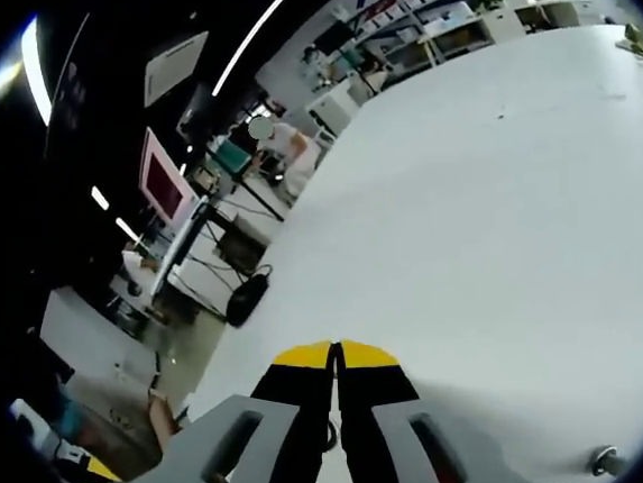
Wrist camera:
- point (137, 343) distance from lens: 3.26 m.
- point (384, 403) distance to camera: 0.06 m.
- viewer distance to point (232, 282): 1.87 m.
